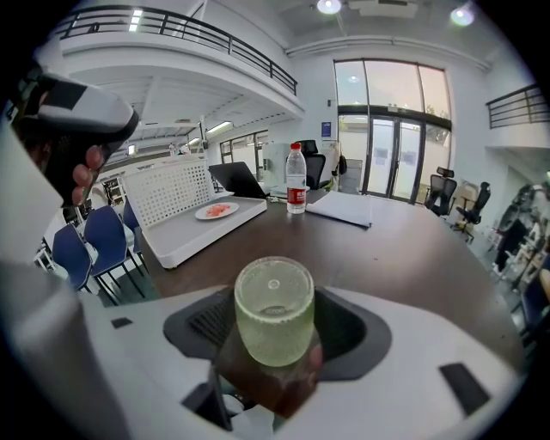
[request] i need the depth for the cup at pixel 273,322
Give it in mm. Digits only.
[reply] 68
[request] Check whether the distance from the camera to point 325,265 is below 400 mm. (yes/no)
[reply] Yes.
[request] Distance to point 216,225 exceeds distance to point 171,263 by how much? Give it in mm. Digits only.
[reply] 140
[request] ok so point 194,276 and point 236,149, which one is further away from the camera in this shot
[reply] point 236,149
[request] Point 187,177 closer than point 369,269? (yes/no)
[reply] No.
